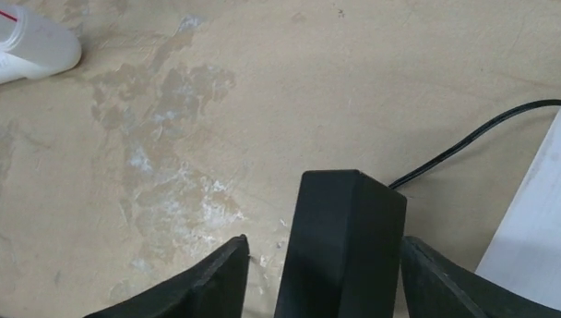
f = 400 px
Looking at the surface at <484, 112> and the surface at <263, 43>, the camera sits closer to the surface at <484, 112>.
The Euclidean distance from the surface at <227, 165> to the surface at <112, 207> measures 3.8 in.
Relative to the camera, the surface at <247, 35> sits at a depth of 10.6 in.
